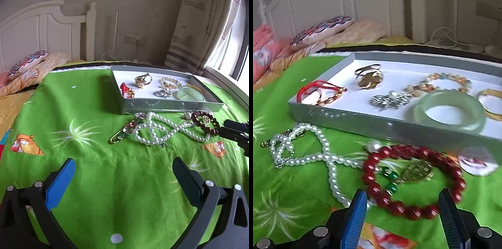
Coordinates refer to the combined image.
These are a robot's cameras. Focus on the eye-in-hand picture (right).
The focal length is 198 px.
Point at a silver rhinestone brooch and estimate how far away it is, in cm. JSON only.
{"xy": [391, 101], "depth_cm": 23.3}
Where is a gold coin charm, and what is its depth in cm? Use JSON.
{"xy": [417, 171], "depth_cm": 16.3}
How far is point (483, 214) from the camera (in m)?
0.14
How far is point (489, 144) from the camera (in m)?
0.16
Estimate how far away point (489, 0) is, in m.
0.70
